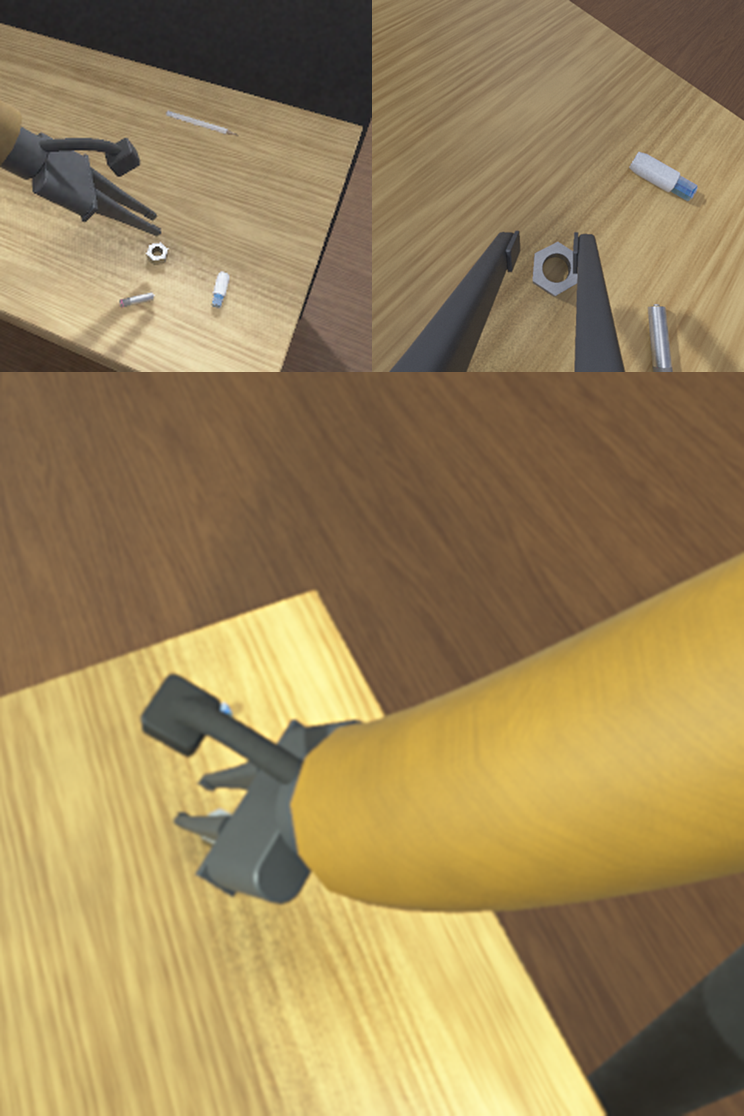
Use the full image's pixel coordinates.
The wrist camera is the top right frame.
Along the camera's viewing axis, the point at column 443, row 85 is 22 centimeters out.
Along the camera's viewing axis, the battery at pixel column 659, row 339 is 15 centimeters out.
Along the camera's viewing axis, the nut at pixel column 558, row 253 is 17 centimeters out.
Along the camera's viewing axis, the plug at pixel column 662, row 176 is 19 centimeters out.
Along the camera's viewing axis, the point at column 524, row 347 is 16 centimeters out.
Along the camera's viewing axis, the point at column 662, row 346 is 15 centimeters out.
